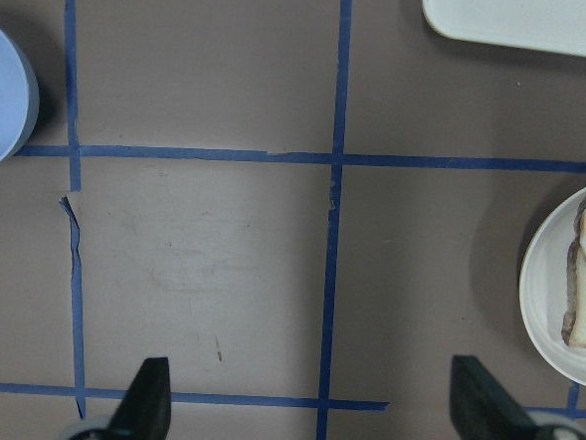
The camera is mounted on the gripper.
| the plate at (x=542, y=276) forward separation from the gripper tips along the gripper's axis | 259 millimeters |
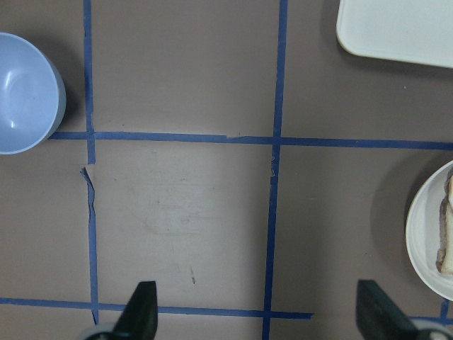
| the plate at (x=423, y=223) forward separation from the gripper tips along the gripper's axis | 261 millimeters |
